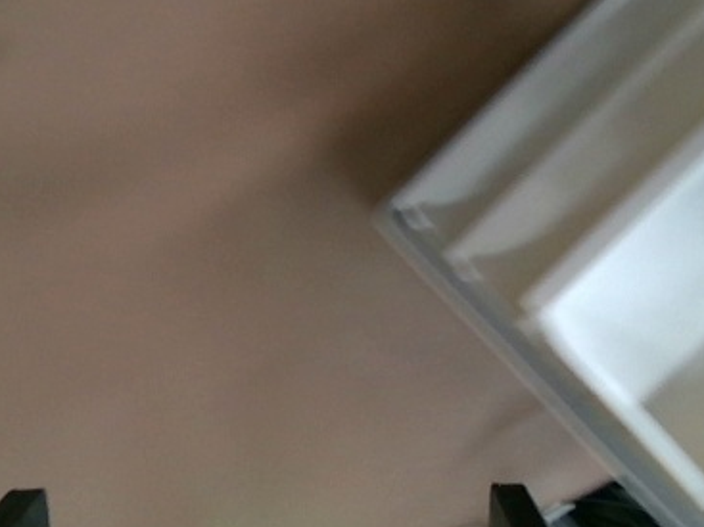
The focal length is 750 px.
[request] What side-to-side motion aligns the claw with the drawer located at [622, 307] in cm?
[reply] 16 to the right
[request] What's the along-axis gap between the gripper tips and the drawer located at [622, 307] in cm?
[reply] 21
